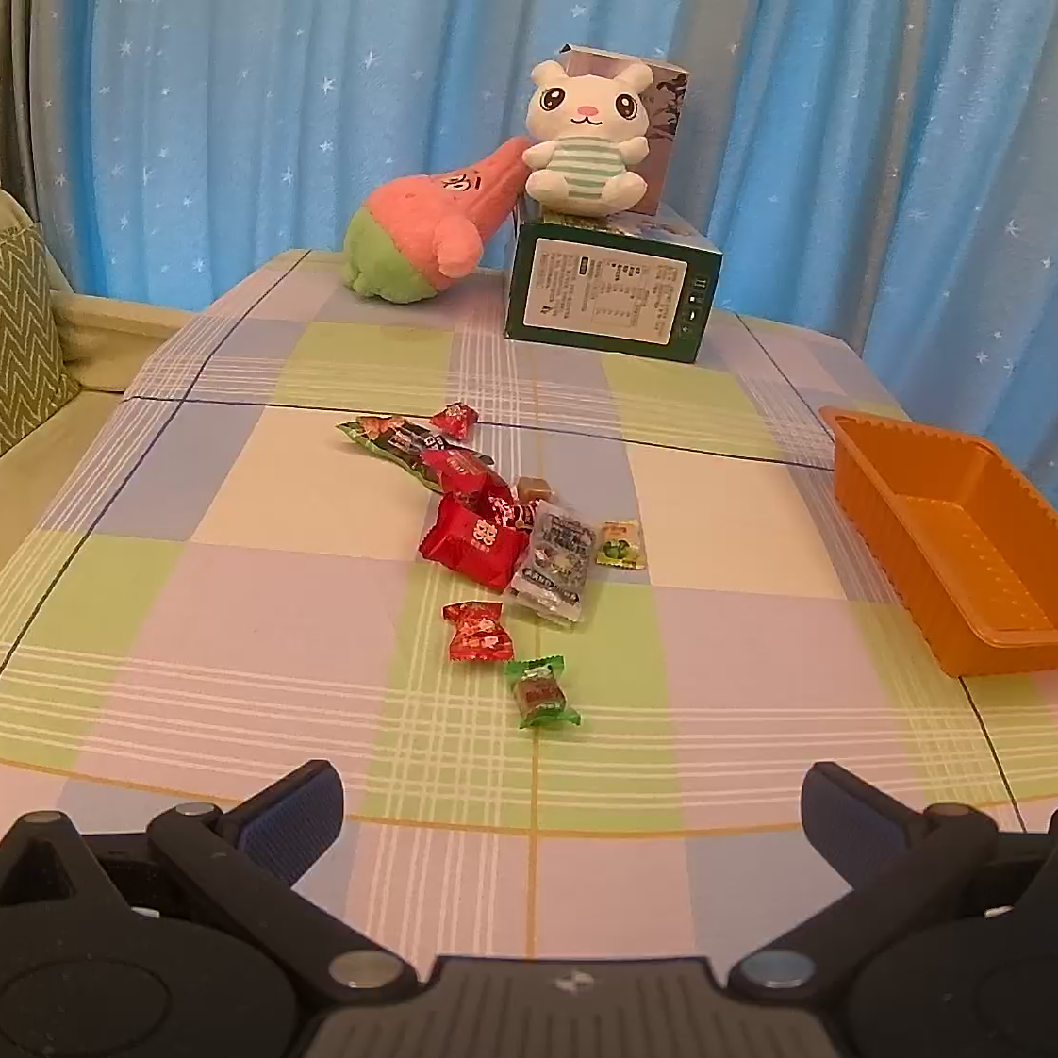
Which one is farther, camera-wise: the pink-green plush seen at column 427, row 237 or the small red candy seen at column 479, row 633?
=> the pink-green plush
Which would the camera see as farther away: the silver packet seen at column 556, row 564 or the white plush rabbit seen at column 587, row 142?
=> the white plush rabbit
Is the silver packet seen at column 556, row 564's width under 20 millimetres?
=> no
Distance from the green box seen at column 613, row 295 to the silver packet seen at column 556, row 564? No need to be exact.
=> around 382 millimetres
